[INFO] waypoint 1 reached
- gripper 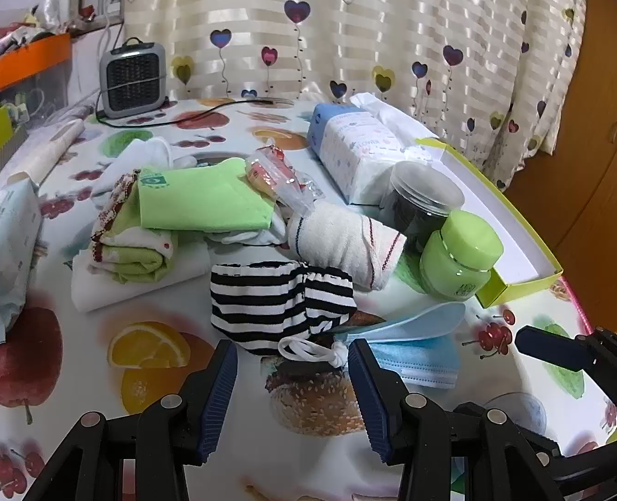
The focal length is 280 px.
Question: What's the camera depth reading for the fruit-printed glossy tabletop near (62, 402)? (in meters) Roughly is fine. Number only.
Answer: 0.10

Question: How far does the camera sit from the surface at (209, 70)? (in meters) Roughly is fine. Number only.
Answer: 0.51

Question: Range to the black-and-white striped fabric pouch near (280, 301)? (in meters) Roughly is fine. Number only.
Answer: 0.15

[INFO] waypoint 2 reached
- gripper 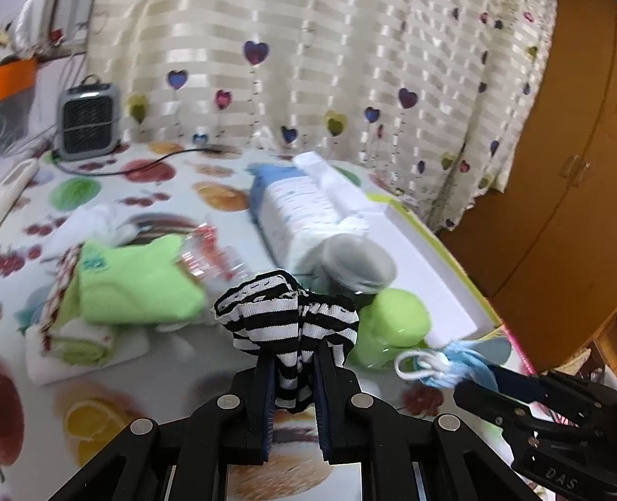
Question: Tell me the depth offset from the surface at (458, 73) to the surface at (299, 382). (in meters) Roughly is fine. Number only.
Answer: -0.58

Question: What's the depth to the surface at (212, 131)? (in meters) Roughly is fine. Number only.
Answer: 0.60

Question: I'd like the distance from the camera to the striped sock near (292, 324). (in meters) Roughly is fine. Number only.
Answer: 0.11

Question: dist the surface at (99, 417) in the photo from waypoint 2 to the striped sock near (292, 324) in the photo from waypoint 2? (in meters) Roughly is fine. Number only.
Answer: 0.15

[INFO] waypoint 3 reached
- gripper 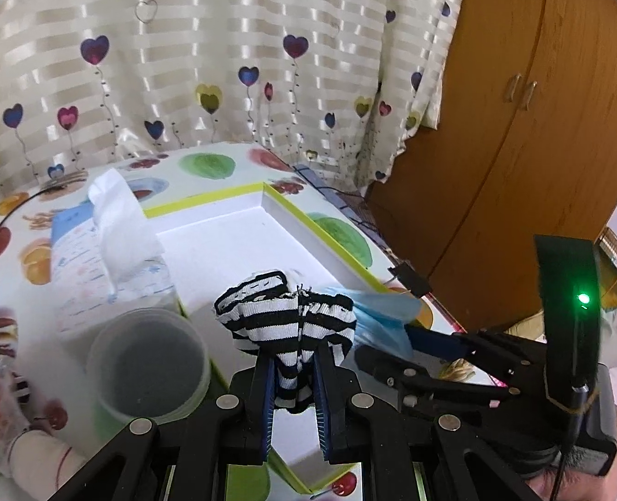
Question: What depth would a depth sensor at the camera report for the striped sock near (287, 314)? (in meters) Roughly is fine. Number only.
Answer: 0.10

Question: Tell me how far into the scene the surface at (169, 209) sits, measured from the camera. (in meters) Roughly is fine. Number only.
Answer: 0.27

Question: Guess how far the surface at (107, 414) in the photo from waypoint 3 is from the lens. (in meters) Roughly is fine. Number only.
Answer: 0.13

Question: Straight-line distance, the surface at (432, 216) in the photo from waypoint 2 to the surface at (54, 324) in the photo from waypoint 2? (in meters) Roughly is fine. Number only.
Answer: 1.20

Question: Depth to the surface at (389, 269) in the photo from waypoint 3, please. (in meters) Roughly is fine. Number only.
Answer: 0.31

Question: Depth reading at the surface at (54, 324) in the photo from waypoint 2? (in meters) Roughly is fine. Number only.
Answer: 0.11

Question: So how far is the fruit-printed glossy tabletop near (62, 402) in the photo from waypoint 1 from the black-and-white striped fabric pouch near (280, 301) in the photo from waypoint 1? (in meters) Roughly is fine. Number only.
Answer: 0.15

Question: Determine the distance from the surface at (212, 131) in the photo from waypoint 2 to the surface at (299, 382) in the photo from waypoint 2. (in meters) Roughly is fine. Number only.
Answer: 0.63

